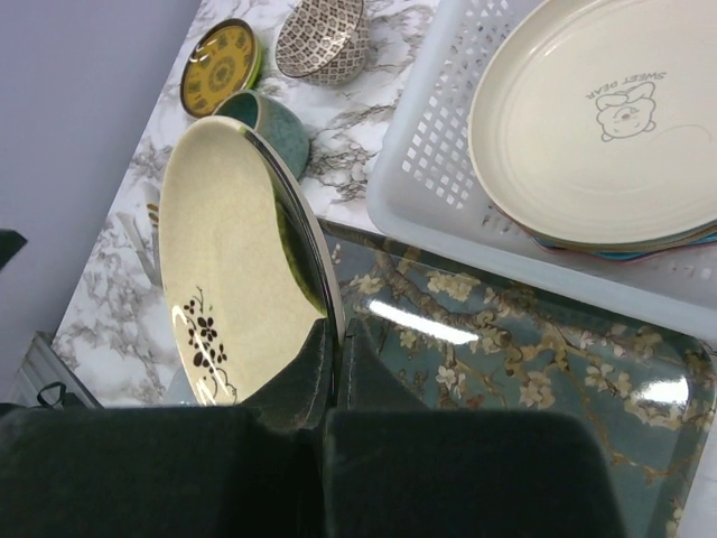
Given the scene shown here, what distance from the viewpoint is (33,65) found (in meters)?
0.65

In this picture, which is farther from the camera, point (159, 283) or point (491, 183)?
point (159, 283)

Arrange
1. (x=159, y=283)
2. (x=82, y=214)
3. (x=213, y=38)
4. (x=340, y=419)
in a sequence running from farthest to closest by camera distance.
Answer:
1. (x=82, y=214)
2. (x=213, y=38)
3. (x=159, y=283)
4. (x=340, y=419)

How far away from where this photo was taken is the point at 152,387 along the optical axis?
553 mm

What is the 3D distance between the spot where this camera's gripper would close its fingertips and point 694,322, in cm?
15.6

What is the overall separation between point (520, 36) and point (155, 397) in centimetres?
54.8

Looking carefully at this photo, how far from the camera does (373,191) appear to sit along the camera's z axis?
305mm

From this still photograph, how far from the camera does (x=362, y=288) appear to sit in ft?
1.35

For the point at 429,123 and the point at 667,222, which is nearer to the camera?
the point at 667,222

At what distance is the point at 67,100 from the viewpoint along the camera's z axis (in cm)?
69.5

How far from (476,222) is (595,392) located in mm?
155

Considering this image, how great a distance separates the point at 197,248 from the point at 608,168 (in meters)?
0.25

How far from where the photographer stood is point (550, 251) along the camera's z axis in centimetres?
30.5

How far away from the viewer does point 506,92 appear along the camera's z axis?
1.065 feet

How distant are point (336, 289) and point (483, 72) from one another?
0.28m

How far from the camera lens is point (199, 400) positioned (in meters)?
0.23

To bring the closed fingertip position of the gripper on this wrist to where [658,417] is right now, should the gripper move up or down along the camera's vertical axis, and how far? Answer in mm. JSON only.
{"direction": "down", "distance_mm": 70}

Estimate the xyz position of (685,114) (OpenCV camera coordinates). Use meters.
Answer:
(0.191, -0.092, 0.257)

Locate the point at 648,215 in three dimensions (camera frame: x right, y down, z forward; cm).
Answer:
(16.1, -3.1, 24.4)

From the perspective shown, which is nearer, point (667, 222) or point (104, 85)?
point (667, 222)

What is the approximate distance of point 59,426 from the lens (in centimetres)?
3.3

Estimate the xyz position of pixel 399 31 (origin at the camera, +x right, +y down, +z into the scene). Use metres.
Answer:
(0.042, -0.265, 0.484)

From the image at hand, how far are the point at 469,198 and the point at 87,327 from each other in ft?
2.06

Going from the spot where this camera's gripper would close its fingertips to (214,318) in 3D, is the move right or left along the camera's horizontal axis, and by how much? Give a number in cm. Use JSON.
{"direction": "left", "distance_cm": 7.0}

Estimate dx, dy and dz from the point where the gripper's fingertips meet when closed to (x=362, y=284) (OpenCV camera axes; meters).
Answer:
(0.007, -0.008, 0.264)

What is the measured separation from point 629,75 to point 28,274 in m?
0.87

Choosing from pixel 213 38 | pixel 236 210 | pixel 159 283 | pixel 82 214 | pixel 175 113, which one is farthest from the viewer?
pixel 82 214
